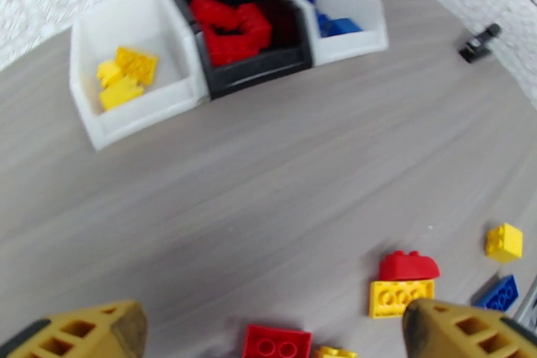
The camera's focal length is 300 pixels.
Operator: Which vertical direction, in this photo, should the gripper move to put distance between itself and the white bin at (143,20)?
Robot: down
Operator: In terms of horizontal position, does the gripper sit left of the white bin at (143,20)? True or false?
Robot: False.
